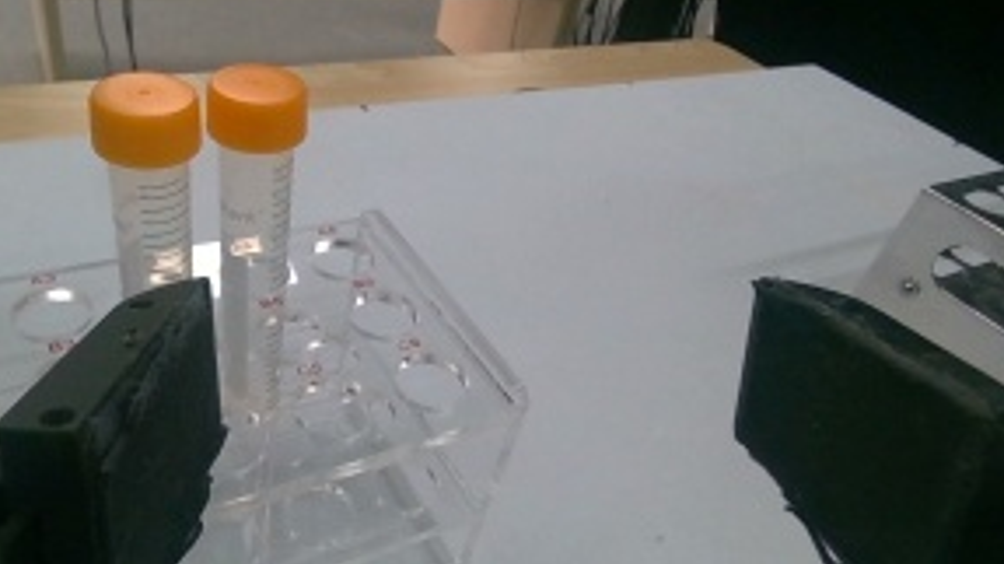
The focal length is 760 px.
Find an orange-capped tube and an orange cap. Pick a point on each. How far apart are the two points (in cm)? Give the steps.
Orange-capped tube: at (257, 92), depth ≈ 15.5 cm
Orange cap: at (141, 103), depth ≈ 14.5 cm
Offset in the image plane ≈ 2.1 cm
Depth offset = 15.5 - 14.5 = 1.0 cm
Straight-line distance = sqrt(offset in the image plane^2 + depth offset^2) = sqrt(2.1^2 + 1.0^2) = 2.3 cm
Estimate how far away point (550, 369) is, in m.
0.286
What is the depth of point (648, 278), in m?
0.341
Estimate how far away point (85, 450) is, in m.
0.065
